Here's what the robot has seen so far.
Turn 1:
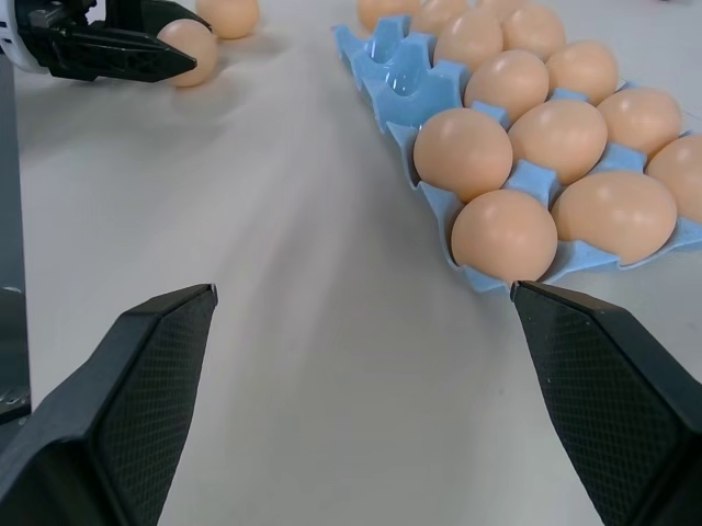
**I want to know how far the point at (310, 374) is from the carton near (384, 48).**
22.8 cm.

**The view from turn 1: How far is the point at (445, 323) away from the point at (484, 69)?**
13.7 cm.

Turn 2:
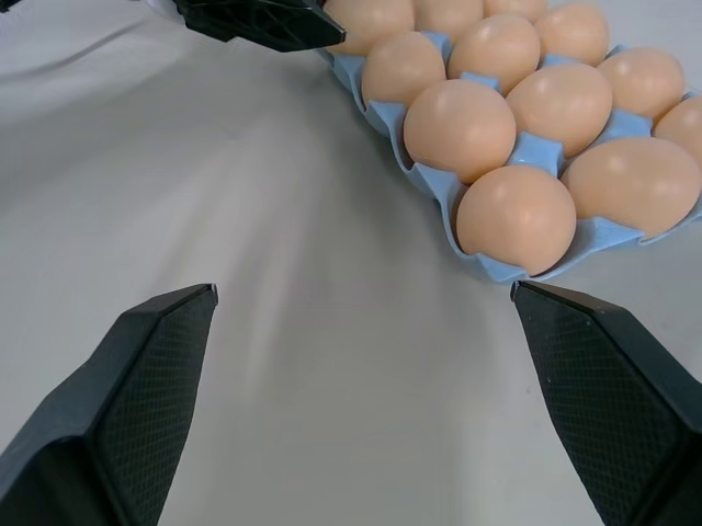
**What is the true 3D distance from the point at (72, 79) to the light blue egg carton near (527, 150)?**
27.7 cm.

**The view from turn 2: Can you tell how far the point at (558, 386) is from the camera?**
8.3 cm.

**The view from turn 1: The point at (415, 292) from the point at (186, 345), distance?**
13.2 cm.

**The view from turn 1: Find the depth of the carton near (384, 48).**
29.2 cm.

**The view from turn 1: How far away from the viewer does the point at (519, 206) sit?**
16.5 cm.

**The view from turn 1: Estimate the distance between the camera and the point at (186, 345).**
8.3 cm.

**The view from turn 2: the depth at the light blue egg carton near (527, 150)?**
17.2 cm.

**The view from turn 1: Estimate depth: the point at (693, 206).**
18.0 cm.

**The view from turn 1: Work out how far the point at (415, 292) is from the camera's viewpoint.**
19.9 cm.

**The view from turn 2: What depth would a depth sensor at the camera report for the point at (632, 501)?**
6.3 cm.

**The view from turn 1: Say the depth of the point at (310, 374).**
17.4 cm.

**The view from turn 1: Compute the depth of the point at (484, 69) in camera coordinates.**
22.6 cm.

